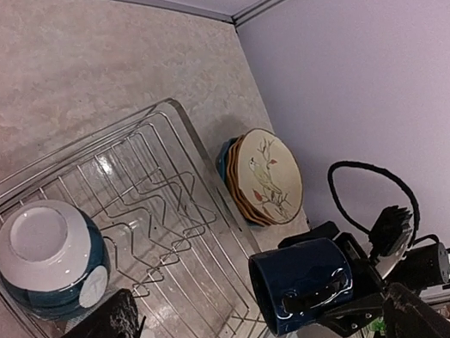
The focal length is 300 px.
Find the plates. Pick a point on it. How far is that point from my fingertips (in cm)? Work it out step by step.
Where the fingertips would meet: pixel (259, 305), depth ≈ 9.4 cm
Plates: pixel (268, 176), depth ≈ 62.7 cm
Forward = object depth - fingertip depth = 62.7 - 9.4 = 53.3 cm
Right of the fingertips ≈ 2.4 cm
Down from the fingertips ≈ -0.7 cm
Straight-line distance = √(forward² + right² + down²) = √(53.3² + 2.4² + (-0.7)²) = 53.4 cm
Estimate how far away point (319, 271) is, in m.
0.27
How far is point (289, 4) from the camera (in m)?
0.80
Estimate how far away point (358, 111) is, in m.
0.78
